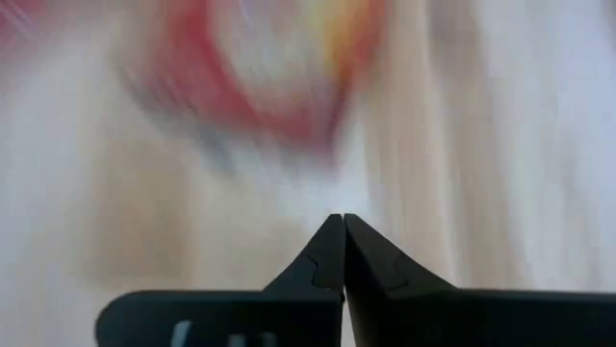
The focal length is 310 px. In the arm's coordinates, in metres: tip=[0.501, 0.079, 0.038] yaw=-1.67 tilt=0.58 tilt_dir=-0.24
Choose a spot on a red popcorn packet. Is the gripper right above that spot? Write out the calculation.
Red popcorn packet: pixel (253, 63)
Where the gripper would land: (326, 233)
Error right in the picture ≈ -0.037 m
Error up in the picture ≈ 0.083 m
Picture right, in the arm's axes = (cos(yaw), sin(yaw)) = (cos(-1.67), sin(-1.67)) = (-0.099, -0.995)
Picture up, in the arm's axes = (-sin(yaw), cos(yaw)) = (0.995, -0.099)
Move = error right × picture right + error up × picture up = -0.037 × (-0.099, -0.995) + 0.083 × (0.995, -0.099) = (0.086, 0.029) m
Target = tip + move = (0.501, 0.079) + (0.086, 0.029) = (0.587, 0.108) m
Length of the move = √(0.086² + 0.029²) = 0.091 m
Lined up (within 0.02 m)? 0.091 ≥ 0.02, so no
